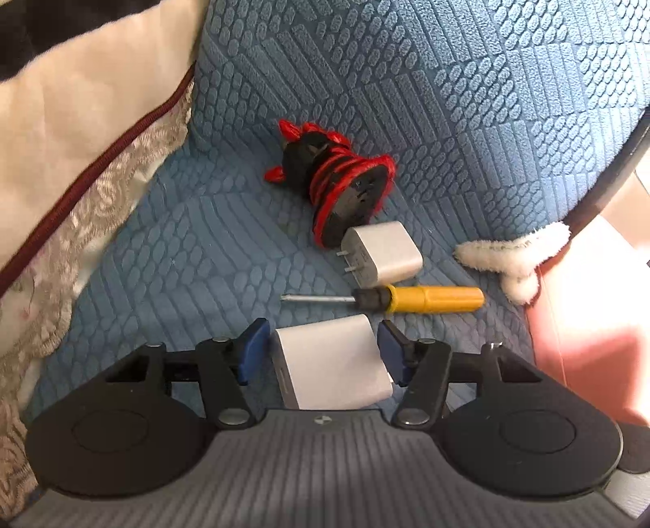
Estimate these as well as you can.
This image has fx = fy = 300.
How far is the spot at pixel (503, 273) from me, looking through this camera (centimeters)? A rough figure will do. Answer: 24 centimeters
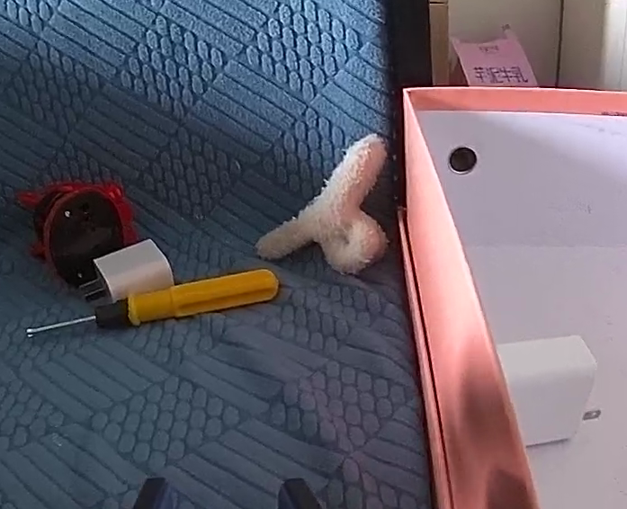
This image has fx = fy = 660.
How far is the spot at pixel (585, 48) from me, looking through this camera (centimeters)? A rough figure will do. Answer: 127 centimeters
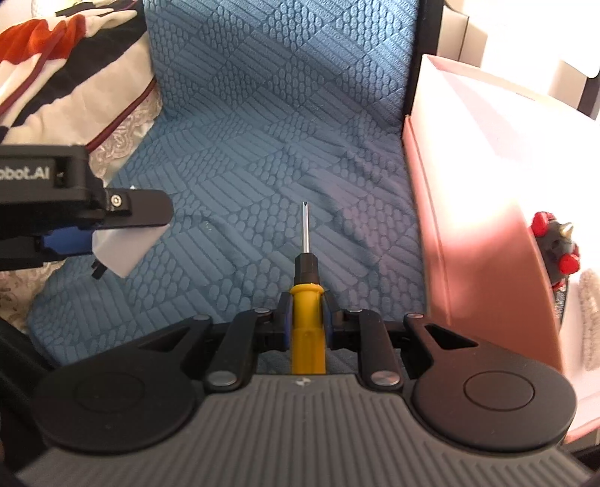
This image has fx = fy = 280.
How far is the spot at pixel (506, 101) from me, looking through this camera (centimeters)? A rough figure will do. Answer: 25 centimeters
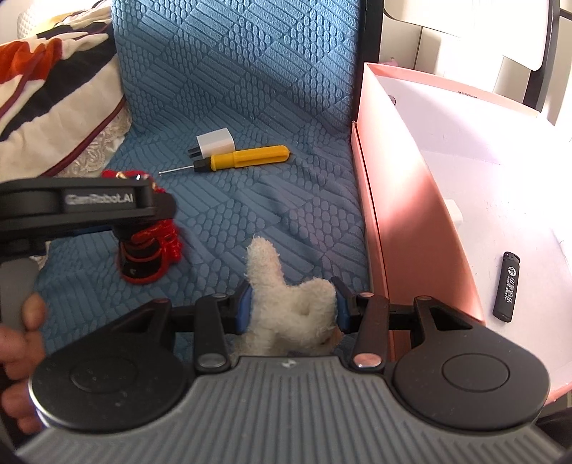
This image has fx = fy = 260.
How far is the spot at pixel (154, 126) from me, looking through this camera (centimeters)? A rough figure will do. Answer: 37 centimeters
